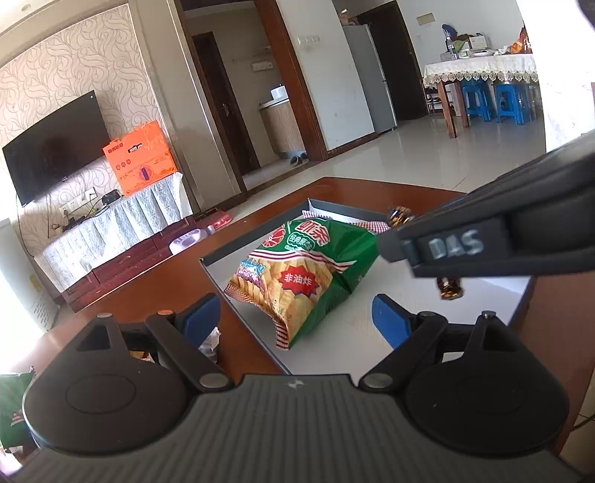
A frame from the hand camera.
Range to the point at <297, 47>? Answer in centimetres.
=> 246.5 centimetres
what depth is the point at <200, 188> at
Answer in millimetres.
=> 2240 millimetres
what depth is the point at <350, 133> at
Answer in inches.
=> 121.5 inches
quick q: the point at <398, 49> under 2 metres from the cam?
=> no
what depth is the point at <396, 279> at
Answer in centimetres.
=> 23.5 centimetres
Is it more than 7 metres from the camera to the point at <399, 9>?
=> no
